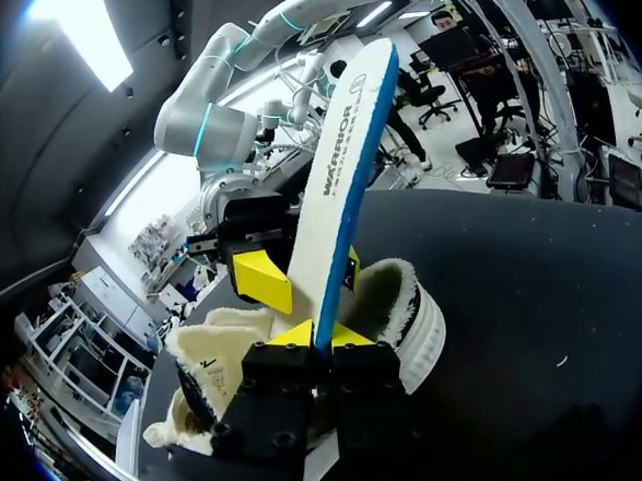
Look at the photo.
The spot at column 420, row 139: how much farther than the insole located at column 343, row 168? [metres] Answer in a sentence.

My estimate is 2.48 meters.

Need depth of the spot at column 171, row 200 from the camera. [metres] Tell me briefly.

Depth: 3.65 meters.

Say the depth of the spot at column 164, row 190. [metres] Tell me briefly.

Approximately 3.56 meters.

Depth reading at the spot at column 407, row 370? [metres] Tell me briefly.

Depth: 0.10 meters.

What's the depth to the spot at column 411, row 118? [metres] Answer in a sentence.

It's 3.44 meters away.

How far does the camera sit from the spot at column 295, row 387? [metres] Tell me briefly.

Approximately 0.07 meters.

